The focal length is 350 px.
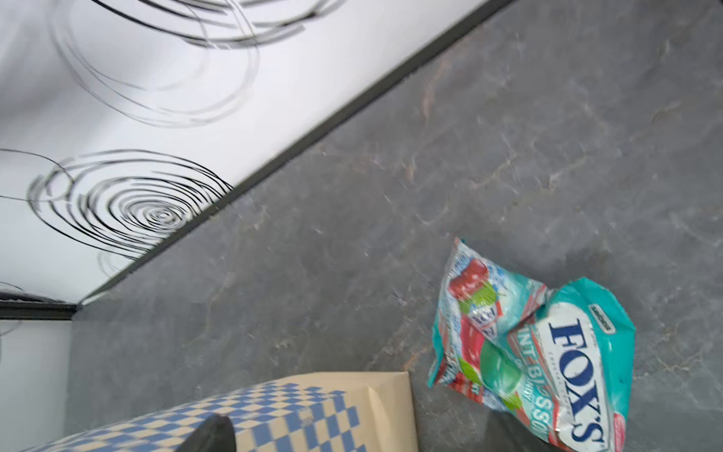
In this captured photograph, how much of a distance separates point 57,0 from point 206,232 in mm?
324

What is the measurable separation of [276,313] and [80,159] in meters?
0.340

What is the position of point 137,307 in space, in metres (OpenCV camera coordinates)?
(-0.413, 0.140, 0.629)

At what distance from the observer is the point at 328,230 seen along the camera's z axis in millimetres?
429

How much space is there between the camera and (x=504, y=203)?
0.323 meters

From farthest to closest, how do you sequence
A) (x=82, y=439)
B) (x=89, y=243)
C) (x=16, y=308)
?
1. (x=16, y=308)
2. (x=89, y=243)
3. (x=82, y=439)

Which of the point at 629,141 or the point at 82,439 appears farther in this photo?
the point at 629,141

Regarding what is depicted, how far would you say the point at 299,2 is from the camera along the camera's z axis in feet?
1.176

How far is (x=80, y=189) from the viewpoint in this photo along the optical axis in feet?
1.718

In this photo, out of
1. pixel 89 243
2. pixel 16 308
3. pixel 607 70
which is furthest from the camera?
pixel 16 308

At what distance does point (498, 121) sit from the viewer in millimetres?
343

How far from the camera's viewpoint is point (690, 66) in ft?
0.892

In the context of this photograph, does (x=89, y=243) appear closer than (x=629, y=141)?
No

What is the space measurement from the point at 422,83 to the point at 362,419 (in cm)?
33.1

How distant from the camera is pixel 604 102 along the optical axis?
298 millimetres

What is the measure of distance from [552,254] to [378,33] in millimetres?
294

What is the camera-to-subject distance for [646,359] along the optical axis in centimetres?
24.7

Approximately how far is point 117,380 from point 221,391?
0.960ft

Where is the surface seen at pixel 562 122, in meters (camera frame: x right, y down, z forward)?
(0.180, -0.086, 0.312)

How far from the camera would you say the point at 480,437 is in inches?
11.45

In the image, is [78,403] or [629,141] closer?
[629,141]

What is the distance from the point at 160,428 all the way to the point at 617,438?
0.934 feet

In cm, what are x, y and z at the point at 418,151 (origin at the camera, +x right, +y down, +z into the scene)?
(6.2, -7.7, 38.5)
